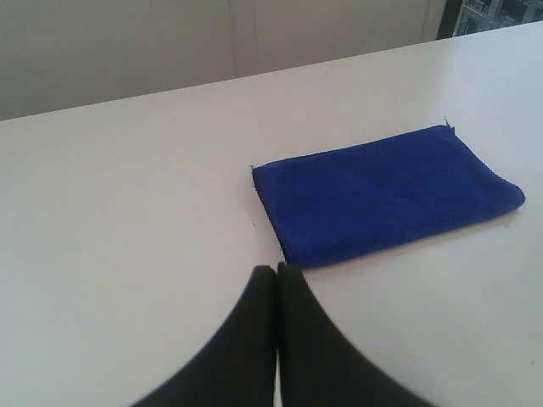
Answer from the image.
Question: Please determine how far apart point 542,196 and the blue towel @ 386,192 are. Use a full sentence.
Answer: The 3D distance between point 542,196 and the blue towel @ 386,192 comes to 189 millimeters.

Question: Which is further off, point 542,196 or point 78,328? Use a full sentence.
Answer: Of the pair point 542,196 and point 78,328, the one farther out is point 542,196.

Question: Not the pixel distance, the real one: how far is point 78,328 from point 64,389? Tell me briefly.
Answer: The straight-line distance between point 78,328 and point 64,389 is 57 millimeters.

Question: Of point 208,77 and the blue towel @ 386,192, which is a longer way from the camera? Use a full sentence.
Answer: For point 208,77 versus the blue towel @ 386,192, the deeper object is point 208,77.

Question: Please estimate how far point 423,76 lies from point 103,210. Tell me briefly.
Answer: Point 423,76 and point 103,210 are 564 millimeters apart.

Question: Compute the depth of point 423,76 in camera coordinates. Use a full sentence.
Answer: The distance between the camera and point 423,76 comes out to 732 millimeters.

